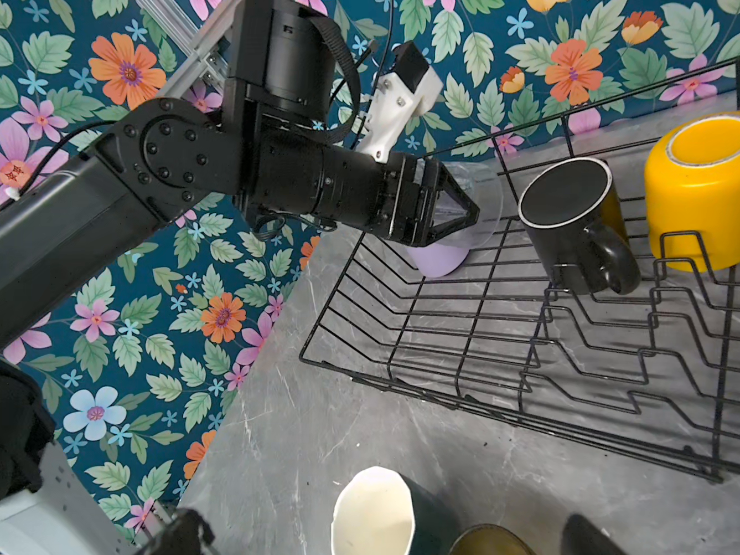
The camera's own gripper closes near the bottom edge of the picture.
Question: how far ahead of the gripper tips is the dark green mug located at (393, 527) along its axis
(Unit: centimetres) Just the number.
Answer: 18.0

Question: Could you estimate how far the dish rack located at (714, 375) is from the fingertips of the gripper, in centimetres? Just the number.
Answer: 35.0

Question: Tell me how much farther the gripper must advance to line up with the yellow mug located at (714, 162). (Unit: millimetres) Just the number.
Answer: 221

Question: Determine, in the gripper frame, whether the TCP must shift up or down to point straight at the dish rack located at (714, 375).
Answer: down

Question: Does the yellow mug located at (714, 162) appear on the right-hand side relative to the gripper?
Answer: Yes

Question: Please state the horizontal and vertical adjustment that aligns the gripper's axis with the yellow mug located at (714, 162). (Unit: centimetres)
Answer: right 24.5, up 6.3

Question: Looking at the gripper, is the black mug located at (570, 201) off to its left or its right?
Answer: right

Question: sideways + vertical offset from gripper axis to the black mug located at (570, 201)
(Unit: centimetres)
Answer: right 17.4, up 2.7

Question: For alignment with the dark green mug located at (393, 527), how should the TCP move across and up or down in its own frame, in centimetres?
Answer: right 2.0, down 24.9

